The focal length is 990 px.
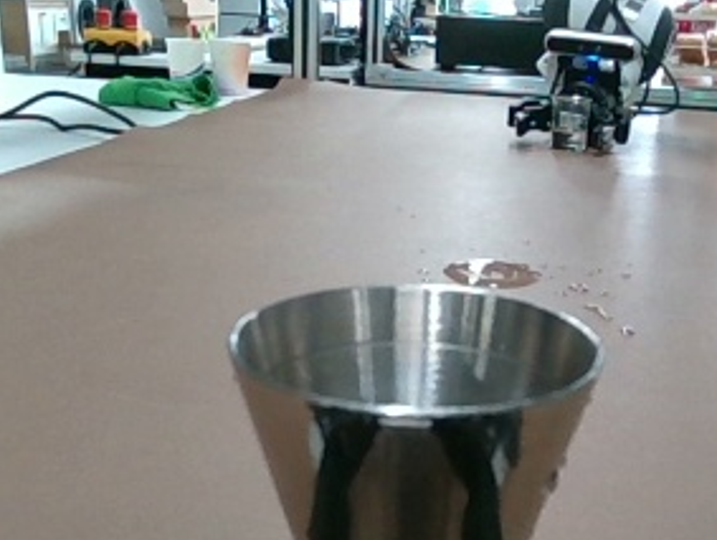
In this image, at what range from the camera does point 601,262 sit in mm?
650

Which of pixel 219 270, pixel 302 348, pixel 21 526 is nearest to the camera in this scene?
pixel 302 348

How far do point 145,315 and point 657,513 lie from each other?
28.8 centimetres

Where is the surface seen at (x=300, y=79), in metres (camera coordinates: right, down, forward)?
(-0.100, -0.335, 1.813)

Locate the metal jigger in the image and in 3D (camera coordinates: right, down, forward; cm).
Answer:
(414, 513), at (0.6, 2.8, 11.0)

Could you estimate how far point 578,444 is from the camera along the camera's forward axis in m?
0.371

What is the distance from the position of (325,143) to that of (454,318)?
1002mm

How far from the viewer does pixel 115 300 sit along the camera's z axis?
0.537 metres

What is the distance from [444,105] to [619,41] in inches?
17.36

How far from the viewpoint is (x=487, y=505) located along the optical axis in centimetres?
11.2

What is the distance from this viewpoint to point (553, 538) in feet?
0.996

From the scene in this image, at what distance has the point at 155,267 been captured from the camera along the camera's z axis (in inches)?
23.70

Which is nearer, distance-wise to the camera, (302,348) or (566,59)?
(302,348)

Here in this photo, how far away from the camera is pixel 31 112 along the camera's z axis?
53.32 inches

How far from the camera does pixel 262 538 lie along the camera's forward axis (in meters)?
0.302

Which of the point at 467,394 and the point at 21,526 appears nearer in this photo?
the point at 467,394

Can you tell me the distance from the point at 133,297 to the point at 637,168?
67.1 centimetres

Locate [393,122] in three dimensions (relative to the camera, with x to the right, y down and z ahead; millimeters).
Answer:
(50, -195, 1351)
